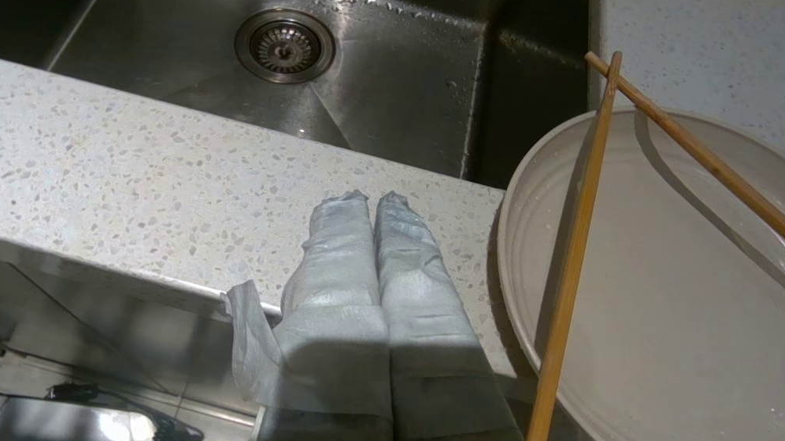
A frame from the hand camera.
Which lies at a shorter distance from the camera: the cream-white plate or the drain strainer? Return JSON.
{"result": "cream-white plate"}
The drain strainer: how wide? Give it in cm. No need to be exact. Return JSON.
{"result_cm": 12}
